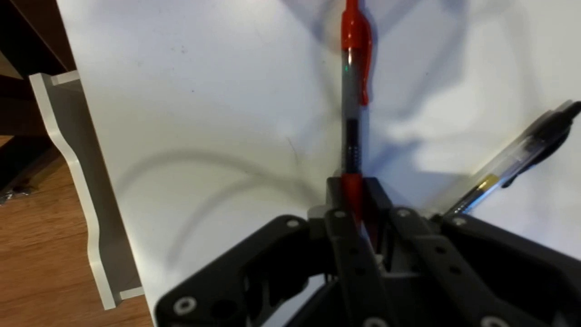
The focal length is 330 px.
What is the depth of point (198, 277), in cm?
9.4
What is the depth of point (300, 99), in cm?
17.6
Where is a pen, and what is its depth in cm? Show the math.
Location: (541, 139)
Opposite edges: (504, 150), (523, 171)
Span in pixels = √((523 − 504)² + (171 − 150)²) = 28 px
Real span ≈ 1.4 cm
Depth = focal length × real span ÷ span in pixels = 330 × 1.4 ÷ 28 = 16.5 cm
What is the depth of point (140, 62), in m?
0.176
